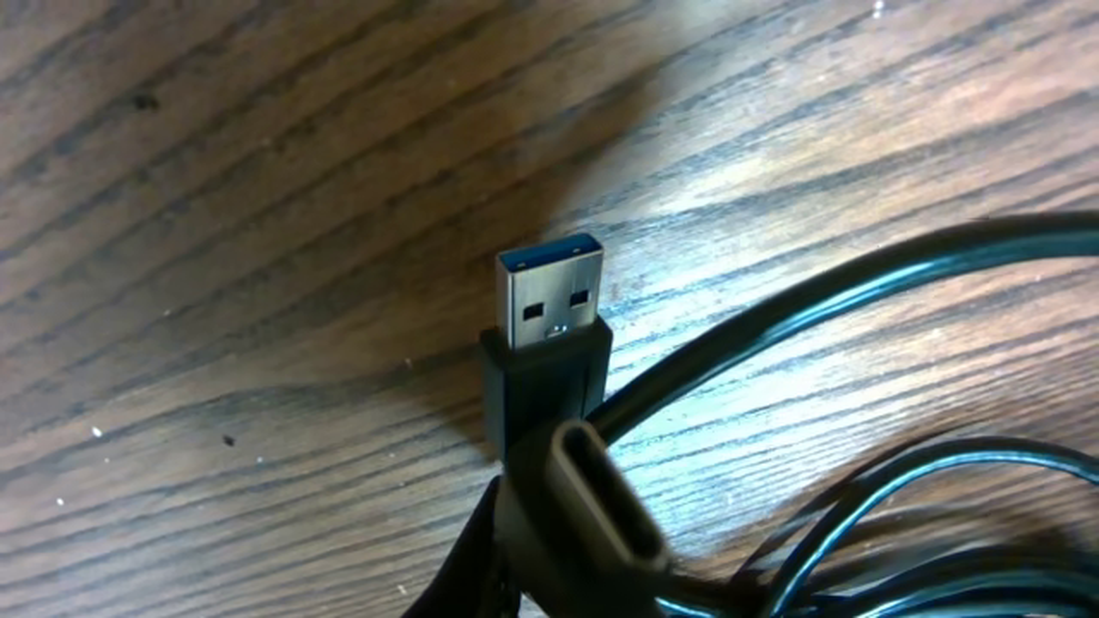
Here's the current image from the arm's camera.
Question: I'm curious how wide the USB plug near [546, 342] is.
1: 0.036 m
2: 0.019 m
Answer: 2

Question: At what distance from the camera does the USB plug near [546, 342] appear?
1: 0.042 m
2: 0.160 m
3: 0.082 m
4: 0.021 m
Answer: 3

